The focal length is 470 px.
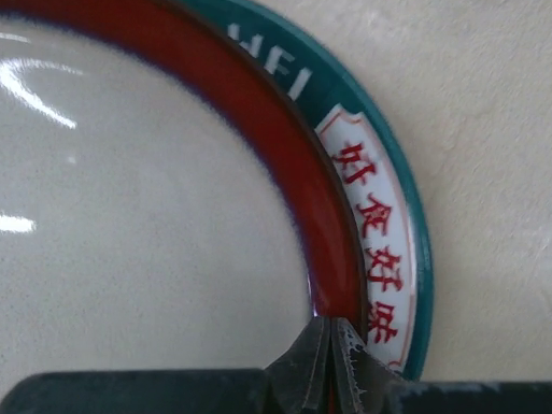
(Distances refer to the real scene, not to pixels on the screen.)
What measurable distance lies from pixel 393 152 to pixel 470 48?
0.049 m

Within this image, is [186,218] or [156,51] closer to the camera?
[156,51]

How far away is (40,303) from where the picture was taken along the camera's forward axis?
0.580ft

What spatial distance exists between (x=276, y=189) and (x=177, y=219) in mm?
38

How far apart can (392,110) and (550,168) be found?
57mm

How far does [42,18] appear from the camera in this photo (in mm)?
145

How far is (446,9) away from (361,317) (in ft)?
0.355

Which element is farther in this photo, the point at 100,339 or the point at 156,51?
the point at 100,339

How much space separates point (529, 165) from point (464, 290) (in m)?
0.048

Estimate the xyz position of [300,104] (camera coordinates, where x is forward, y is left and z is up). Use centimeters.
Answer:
(15.2, -0.8, 3.3)

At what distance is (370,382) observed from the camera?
0.085m

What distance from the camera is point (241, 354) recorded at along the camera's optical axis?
0.551 ft

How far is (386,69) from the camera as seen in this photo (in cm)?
16.1

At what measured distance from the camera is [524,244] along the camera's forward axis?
147mm

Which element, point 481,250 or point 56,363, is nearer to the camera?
point 481,250

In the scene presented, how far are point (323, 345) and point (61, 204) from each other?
0.110m

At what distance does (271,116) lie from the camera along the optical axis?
0.142m

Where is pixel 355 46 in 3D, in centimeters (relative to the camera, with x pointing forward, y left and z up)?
(16.4, -2.9, 5.7)

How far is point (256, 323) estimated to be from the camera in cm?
16.5

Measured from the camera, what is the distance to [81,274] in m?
0.175

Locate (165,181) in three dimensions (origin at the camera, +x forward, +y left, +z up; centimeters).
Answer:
(16.3, 3.7, 0.9)
